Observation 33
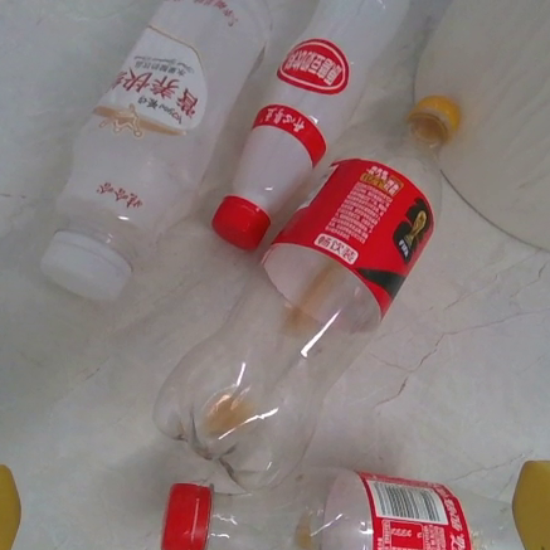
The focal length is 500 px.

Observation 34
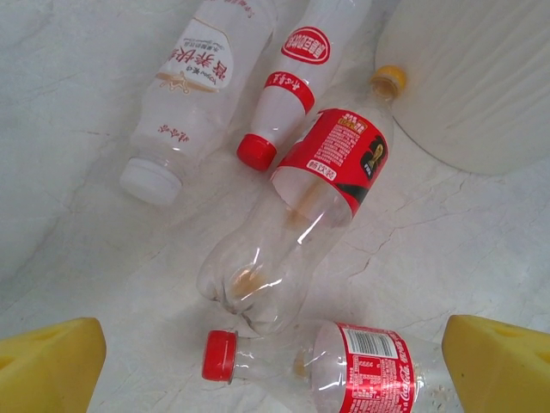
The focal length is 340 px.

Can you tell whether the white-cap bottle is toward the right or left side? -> left
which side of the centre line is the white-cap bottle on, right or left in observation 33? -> left
